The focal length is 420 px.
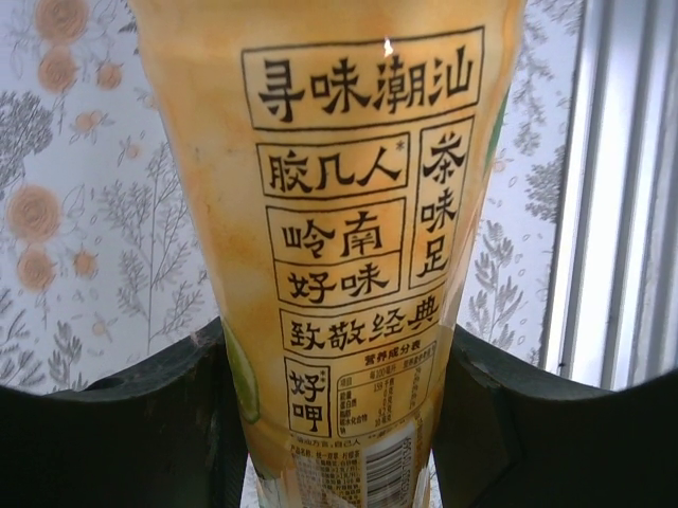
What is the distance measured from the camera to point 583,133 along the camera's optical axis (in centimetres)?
28.8

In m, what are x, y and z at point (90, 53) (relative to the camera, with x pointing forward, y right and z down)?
(0.301, -0.179, -0.148)

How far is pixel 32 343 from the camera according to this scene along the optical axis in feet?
1.008

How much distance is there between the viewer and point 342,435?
83 millimetres

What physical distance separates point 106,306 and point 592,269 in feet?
1.153

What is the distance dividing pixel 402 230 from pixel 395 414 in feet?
0.138

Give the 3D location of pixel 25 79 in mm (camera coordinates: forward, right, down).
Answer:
(303, -228, -129)

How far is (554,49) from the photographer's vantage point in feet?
0.941

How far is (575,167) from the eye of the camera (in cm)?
28.8

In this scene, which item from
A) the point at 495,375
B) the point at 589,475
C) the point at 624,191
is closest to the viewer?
the point at 589,475

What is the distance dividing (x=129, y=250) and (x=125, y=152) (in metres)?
0.071

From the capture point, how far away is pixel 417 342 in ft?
0.258

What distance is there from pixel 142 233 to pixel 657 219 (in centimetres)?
36.6

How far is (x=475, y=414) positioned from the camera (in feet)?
0.271

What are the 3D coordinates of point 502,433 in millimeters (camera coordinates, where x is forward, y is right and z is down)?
(71, 29, 31)

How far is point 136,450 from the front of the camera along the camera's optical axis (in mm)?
62

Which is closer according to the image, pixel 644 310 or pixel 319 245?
pixel 319 245

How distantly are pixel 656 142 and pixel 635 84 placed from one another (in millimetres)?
43

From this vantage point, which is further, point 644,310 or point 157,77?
point 644,310

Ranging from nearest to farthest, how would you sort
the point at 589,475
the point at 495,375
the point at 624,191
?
1. the point at 589,475
2. the point at 495,375
3. the point at 624,191

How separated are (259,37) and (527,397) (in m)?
0.064

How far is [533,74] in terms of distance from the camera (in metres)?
0.288

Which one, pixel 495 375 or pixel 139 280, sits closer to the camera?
pixel 495 375
